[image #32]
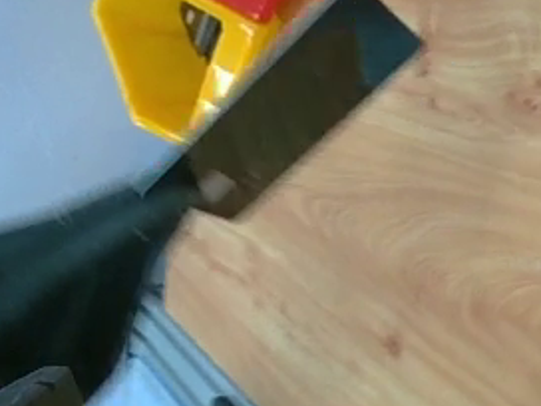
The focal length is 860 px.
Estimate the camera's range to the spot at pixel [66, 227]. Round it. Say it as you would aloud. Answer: twenty-five centimetres
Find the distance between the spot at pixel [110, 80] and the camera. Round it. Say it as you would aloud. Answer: seventy-eight centimetres
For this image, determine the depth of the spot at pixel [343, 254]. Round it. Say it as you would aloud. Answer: fifty-four centimetres
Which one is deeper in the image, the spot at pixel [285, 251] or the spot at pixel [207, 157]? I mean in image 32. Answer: the spot at pixel [285, 251]
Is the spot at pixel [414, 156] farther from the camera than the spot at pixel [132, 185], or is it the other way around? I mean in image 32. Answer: the spot at pixel [414, 156]
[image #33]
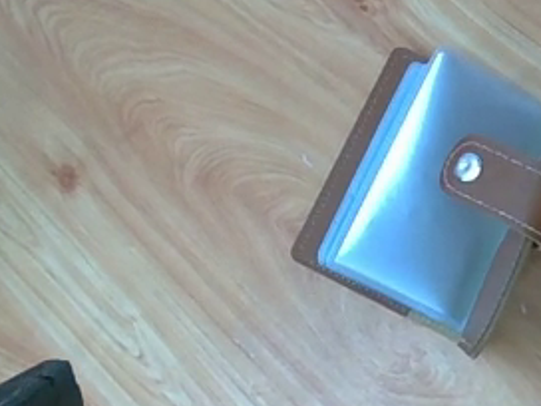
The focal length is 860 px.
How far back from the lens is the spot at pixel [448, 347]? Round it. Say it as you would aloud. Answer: thirty-four centimetres
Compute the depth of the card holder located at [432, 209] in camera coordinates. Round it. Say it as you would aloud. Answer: thirty-three centimetres
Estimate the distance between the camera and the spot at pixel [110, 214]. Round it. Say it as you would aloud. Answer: forty-two centimetres
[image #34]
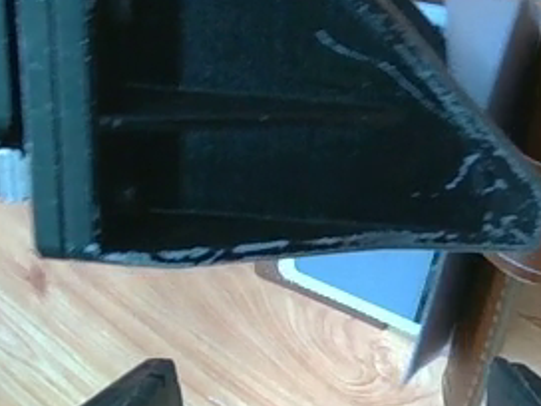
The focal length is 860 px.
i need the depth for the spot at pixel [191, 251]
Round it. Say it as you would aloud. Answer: fourteen centimetres
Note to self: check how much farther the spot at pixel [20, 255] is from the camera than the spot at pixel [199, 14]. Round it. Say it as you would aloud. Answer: twenty-eight centimetres
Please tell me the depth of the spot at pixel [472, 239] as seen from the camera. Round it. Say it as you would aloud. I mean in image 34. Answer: fifteen centimetres
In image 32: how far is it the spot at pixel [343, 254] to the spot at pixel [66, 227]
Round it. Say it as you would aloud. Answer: thirty-one centimetres
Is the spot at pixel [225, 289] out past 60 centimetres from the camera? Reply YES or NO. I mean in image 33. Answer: NO
